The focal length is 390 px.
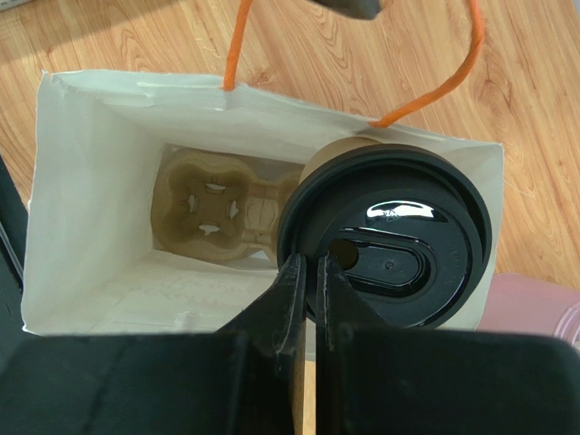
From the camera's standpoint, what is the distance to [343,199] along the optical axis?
13.8 cm

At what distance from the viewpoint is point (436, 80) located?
1.526 ft

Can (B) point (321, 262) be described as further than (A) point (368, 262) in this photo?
No

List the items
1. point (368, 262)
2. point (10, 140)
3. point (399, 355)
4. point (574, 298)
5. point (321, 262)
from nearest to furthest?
point (399, 355)
point (321, 262)
point (368, 262)
point (574, 298)
point (10, 140)

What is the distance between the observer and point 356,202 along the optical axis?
5.35 inches

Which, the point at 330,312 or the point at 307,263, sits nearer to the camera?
the point at 330,312

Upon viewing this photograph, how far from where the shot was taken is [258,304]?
93 mm

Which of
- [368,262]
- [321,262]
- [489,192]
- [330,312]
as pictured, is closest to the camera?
[330,312]

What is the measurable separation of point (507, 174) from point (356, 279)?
1.368 feet

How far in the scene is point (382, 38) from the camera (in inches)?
18.01

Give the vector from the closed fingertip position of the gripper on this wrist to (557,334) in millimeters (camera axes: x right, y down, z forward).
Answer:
(235, 89, 187)

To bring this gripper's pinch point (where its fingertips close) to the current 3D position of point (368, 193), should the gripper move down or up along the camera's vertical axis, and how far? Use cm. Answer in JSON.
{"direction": "up", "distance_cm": 2.5}

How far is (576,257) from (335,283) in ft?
1.740

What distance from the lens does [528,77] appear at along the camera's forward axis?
0.477m

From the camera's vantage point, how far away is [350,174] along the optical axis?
0.144 meters

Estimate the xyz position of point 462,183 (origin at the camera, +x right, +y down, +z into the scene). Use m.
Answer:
(0.066, -0.013, 0.145)

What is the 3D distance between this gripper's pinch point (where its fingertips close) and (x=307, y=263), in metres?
0.016

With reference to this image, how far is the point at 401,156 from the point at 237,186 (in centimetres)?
29.7

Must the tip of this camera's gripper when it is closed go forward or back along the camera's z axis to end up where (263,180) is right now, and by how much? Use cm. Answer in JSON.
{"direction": "forward", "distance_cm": 25.7}

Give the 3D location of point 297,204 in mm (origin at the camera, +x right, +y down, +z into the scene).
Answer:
(3, -5, 145)

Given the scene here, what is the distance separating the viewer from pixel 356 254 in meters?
0.148

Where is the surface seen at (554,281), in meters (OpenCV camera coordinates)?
(0.345, 0.083, 0.487)

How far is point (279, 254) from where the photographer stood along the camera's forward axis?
151 mm

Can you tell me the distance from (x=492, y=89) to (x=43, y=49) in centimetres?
51.7

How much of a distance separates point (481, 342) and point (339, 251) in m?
0.115

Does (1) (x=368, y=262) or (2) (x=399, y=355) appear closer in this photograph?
(2) (x=399, y=355)

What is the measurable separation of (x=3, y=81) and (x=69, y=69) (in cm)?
6.5
